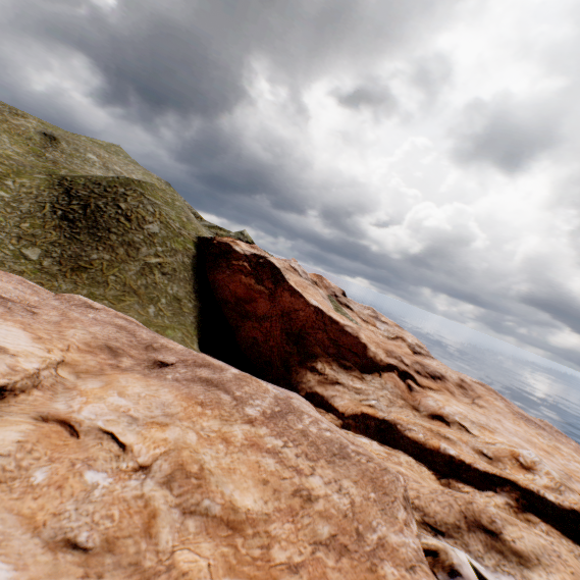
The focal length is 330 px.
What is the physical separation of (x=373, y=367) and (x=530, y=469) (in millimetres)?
14246

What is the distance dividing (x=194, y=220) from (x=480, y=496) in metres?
38.7

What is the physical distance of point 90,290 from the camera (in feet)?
83.1

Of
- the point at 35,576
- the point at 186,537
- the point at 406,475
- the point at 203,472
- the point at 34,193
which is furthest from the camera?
the point at 34,193

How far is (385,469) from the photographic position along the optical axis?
51.3 feet

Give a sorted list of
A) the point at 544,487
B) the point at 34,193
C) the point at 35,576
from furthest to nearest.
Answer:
the point at 34,193 > the point at 544,487 > the point at 35,576

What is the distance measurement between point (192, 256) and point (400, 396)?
1018 inches

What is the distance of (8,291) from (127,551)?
54.9ft

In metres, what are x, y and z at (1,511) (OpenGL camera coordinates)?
(-8.38, -6.42, -9.81)

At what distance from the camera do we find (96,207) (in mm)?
31845

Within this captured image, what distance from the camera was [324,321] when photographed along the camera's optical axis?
3302cm

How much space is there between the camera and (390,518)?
43.7 feet

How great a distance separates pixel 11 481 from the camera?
10812 mm

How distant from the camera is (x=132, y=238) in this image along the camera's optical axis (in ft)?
103

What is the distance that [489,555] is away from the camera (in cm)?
1416

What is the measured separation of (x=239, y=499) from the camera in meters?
12.6

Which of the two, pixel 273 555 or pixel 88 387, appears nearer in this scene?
pixel 273 555

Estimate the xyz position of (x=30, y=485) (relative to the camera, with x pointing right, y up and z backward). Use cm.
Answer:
(-838, -630, -1085)

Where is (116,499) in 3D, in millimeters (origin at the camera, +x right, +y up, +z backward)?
(-5811, -7040, -11275)

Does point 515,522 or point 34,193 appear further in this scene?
point 34,193

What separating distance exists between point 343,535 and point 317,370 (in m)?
18.4

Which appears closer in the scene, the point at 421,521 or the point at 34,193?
the point at 421,521

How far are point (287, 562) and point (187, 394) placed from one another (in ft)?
29.0
